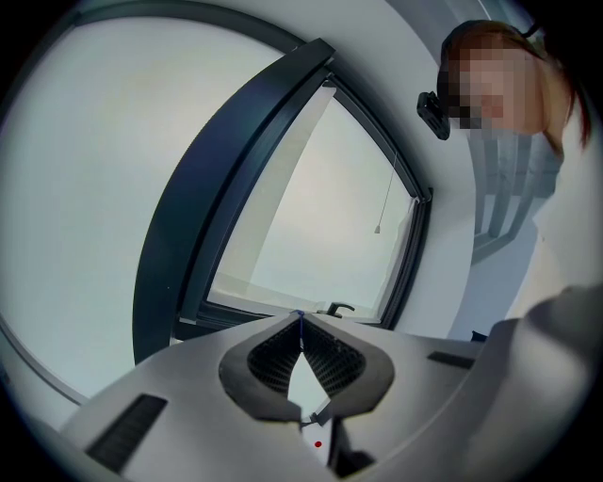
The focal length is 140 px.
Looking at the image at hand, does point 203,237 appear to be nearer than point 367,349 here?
No

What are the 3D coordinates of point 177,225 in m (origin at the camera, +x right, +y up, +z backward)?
(-0.173, 0.025, -0.166)

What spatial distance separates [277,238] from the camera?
358 millimetres

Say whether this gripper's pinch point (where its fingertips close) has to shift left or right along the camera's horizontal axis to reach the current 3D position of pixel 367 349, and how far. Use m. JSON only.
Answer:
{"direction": "right", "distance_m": 0.025}

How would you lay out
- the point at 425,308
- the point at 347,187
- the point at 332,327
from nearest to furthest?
1. the point at 332,327
2. the point at 347,187
3. the point at 425,308

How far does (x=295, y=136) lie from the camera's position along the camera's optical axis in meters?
0.337

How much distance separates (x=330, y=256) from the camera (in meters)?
0.445

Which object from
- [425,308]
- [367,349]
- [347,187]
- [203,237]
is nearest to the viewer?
[367,349]

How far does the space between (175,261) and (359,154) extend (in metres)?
0.607

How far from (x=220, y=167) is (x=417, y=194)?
87.4 centimetres

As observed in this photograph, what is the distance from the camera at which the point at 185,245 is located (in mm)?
175

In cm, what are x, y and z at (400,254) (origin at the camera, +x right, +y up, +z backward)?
(53.8, -6.2, -65.8)

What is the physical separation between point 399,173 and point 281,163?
1.954 feet

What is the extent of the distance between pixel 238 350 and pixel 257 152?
282 mm

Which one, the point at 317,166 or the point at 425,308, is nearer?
the point at 317,166

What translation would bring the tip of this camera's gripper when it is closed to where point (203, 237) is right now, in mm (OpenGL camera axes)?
(-164, 62, -98)

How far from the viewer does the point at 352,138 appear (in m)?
0.431

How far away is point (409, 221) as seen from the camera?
667 millimetres

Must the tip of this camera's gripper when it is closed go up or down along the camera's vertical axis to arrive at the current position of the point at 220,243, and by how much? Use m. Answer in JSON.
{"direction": "up", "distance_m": 0.053}

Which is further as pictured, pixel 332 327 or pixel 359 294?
pixel 359 294

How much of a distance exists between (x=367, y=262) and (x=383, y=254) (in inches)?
5.11

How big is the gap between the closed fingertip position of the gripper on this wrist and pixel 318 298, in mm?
370

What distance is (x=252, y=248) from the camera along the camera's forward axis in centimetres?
33.2

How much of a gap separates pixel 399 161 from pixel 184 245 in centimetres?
75.8

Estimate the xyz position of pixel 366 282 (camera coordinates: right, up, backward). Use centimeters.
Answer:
(29.2, -17.3, -56.8)

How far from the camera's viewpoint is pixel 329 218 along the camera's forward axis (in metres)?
0.424

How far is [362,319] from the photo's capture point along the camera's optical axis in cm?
56.4
